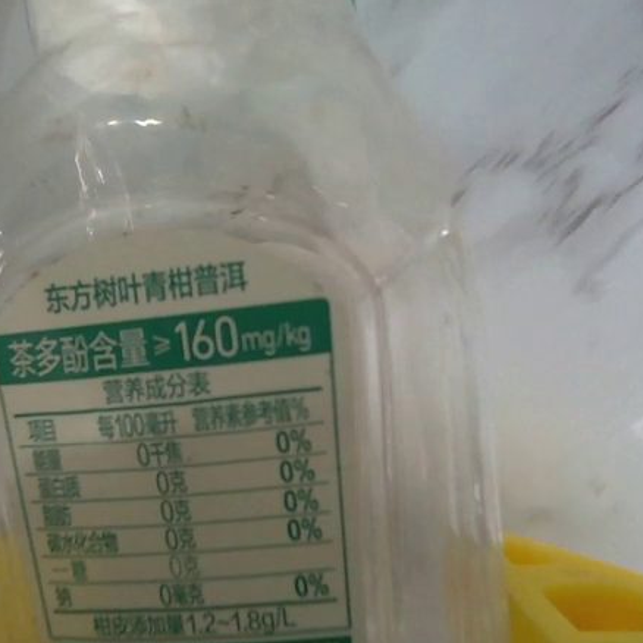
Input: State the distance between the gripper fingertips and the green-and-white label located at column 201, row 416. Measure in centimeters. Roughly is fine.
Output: 4
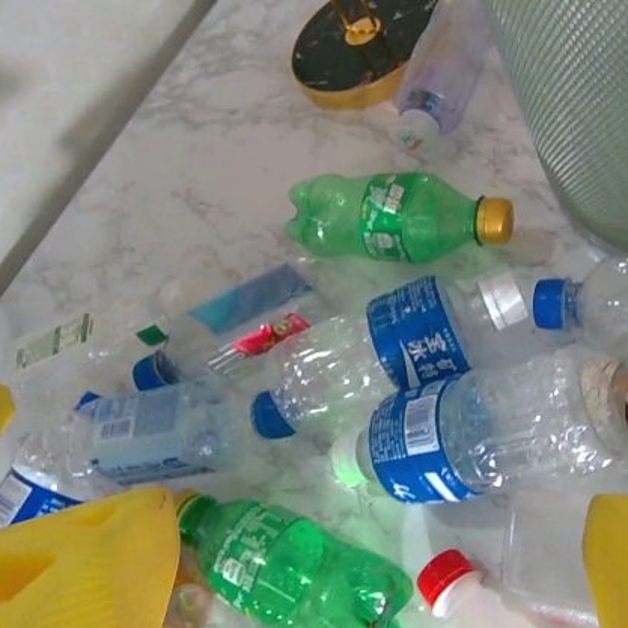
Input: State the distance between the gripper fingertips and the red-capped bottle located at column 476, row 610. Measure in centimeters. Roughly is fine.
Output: 26
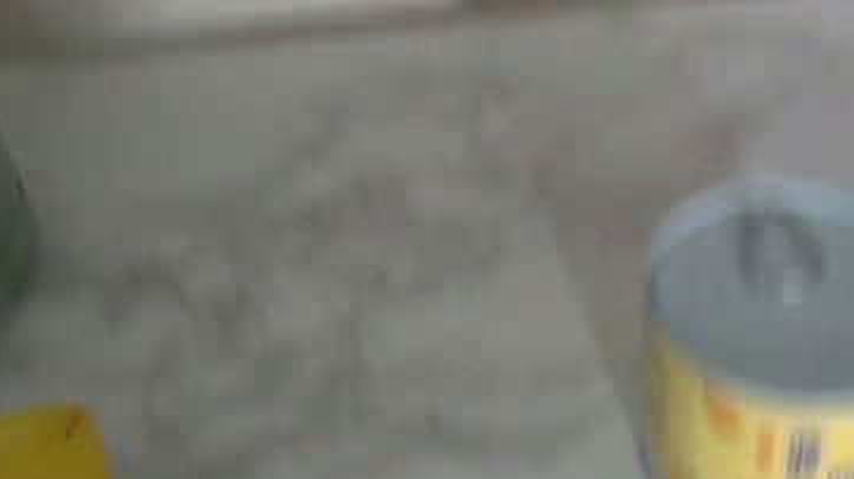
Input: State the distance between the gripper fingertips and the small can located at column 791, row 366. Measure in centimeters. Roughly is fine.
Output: 13
